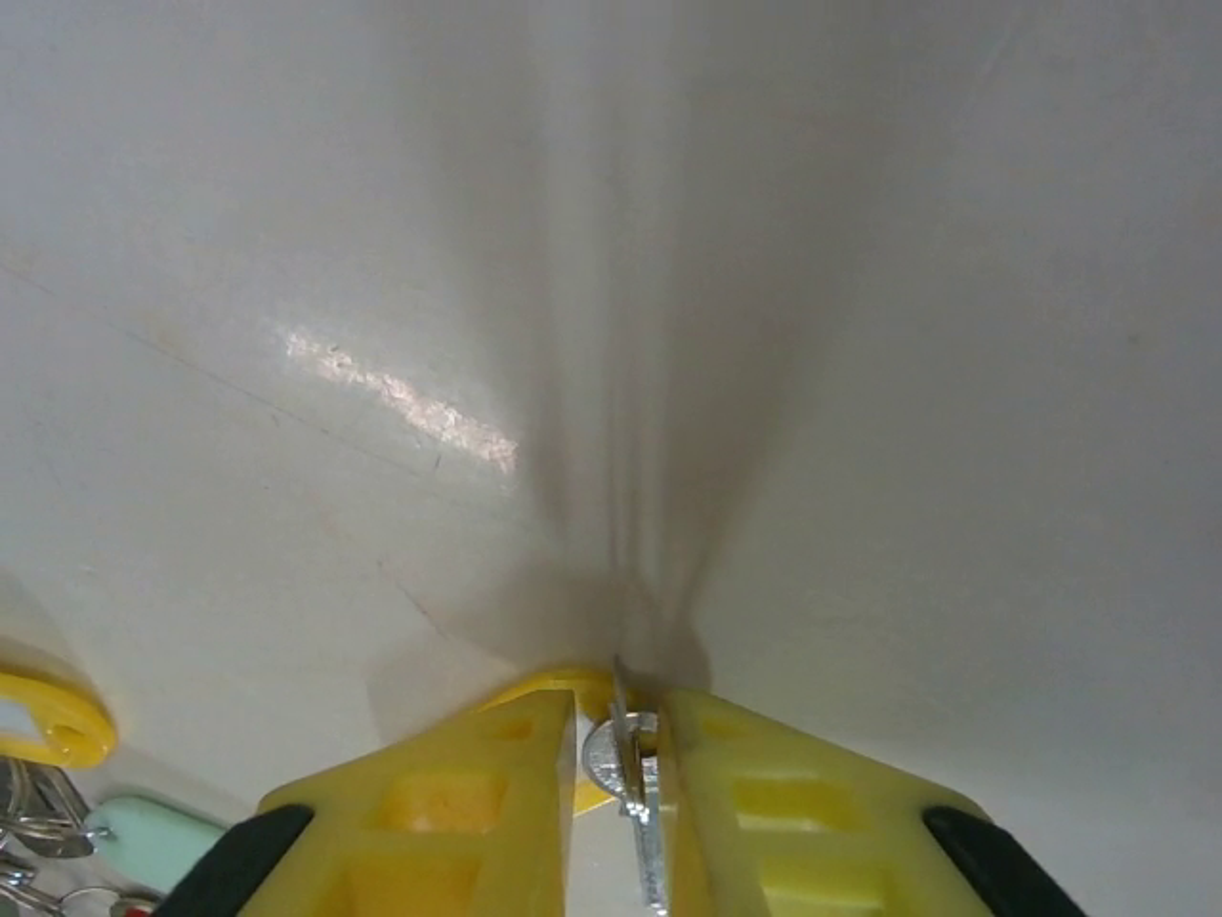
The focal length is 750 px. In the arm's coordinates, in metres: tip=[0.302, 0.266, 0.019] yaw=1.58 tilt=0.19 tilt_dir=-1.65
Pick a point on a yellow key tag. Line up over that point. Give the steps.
Yellow key tag: at (52, 725)
Spot straight below the gripper: (622, 710)
Gap right in the picture ≈ -0.095 m
Gap up in the picture ≈ -0.022 m
Picture right, in the arm's axes = (cos(yaw), sin(yaw)) = (cos(1.58), sin(1.58)) = (-0.009, 1.000)
Picture up, in the arm's axes = (-sin(yaw), cos(yaw)) = (-1.000, -0.009)
Move = gap right · picture right + gap up · picture up = -0.095 · (-0.009, 1.000) + (-0.022) · (-1.000, -0.009) = (0.023, -0.095) m
New position = tip + move = (0.302, 0.266) + (0.023, -0.095) = (0.325, 0.171) m
Length of the move = √(0.023² + (-0.095)²) = 0.098 m
Lined up to begin with (within 0.02 m)? 0.098 ≥ 0.02, so no
